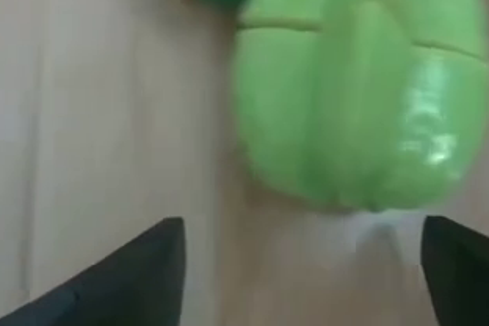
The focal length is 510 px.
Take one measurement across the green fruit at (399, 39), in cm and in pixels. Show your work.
Actual size ≈ 4.9 cm
Edge pixels: (237, 48), (487, 35)
Size in pixels = sqrt((487 - 237)^2 + (48 - 35)^2) = 250 px
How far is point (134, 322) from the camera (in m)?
0.074
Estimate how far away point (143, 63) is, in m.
0.131
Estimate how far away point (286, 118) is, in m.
0.094
